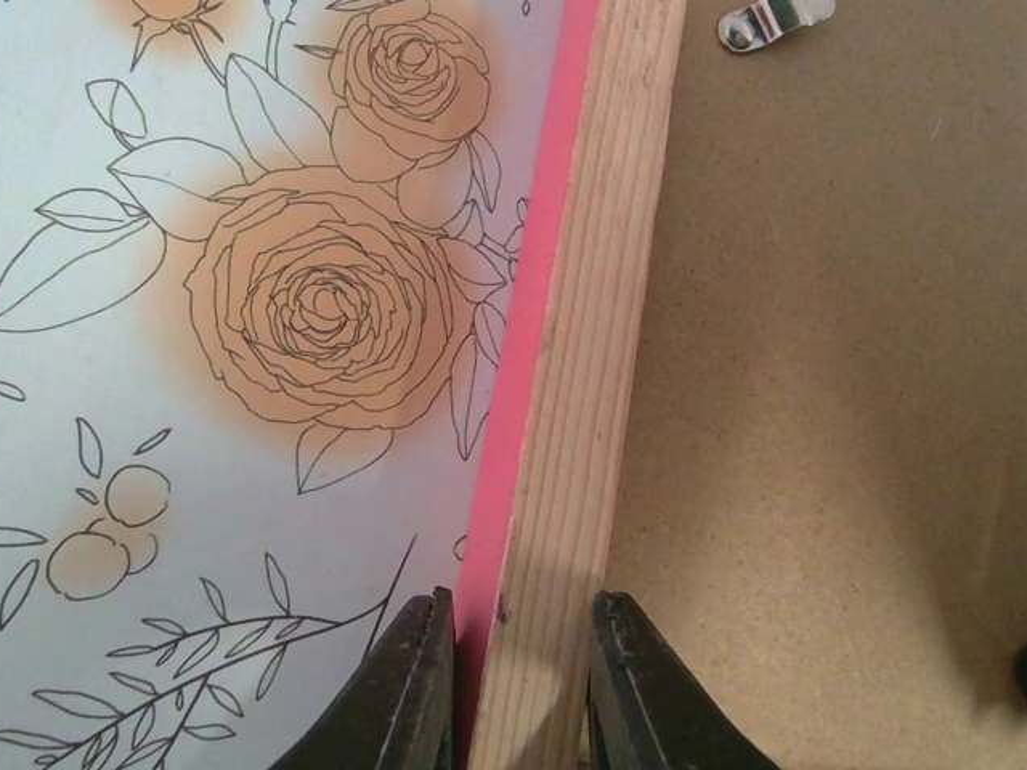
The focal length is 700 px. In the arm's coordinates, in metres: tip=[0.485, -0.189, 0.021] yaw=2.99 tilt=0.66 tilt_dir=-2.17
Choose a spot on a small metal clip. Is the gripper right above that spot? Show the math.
Small metal clip: at (740, 40)
Where the gripper would land: (518, 634)
Gap right in the picture ≈ 0.043 m
Gap up in the picture ≈ 0.099 m
Picture right, in the arm's axes = (cos(yaw), sin(yaw)) = (cos(2.99), sin(2.99)) = (-0.989, 0.151)
Picture up, in the arm's axes = (-sin(yaw), cos(yaw)) = (-0.151, -0.989)
Move = gap right × picture right + gap up × picture up = 0.043 × (-0.989, 0.151) + 0.099 × (-0.151, -0.989) = (-0.057, -0.091) m
New position = tip + move = (0.485, -0.189) + (-0.057, -0.091) = (0.428, -0.280) m
Distance to move = √((-0.057)² + (-0.091)²) = 0.107 m
Lined up (within 0.02 m)? 0.107 ≥ 0.02, so no
